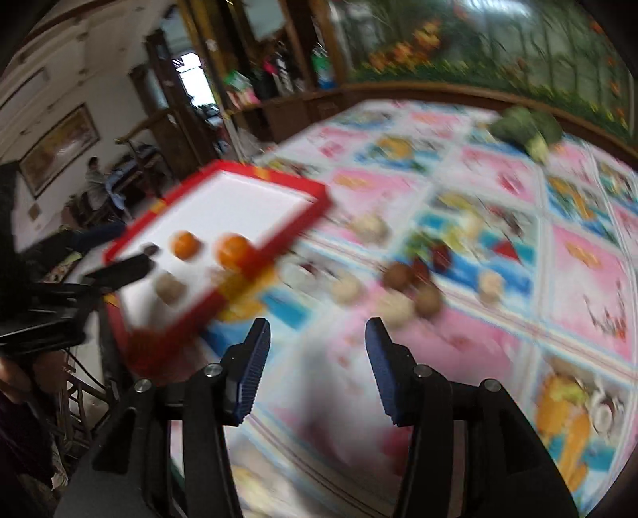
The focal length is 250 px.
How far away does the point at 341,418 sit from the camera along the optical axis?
0.12 metres

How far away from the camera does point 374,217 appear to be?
0.676 ft

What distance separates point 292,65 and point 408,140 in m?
1.69

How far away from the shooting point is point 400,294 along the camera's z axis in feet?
0.51

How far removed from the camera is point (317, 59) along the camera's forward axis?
3.564 feet

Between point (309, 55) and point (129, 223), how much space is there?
130.35 inches

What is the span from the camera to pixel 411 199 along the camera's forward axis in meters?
0.25

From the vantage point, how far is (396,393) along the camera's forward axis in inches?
2.70

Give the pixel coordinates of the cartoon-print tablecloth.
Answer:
[578, 279]

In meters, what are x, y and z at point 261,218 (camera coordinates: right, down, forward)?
(-0.063, -0.051, 0.277)

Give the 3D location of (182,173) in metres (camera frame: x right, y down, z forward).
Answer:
(-0.661, -0.445, 1.030)

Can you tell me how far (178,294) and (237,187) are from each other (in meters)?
0.20

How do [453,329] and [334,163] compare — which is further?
[334,163]

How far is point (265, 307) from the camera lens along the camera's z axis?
0.642ft

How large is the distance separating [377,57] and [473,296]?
1462 mm

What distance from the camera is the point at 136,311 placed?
223mm

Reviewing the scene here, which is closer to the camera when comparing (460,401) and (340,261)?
(460,401)

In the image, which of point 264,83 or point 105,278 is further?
point 264,83
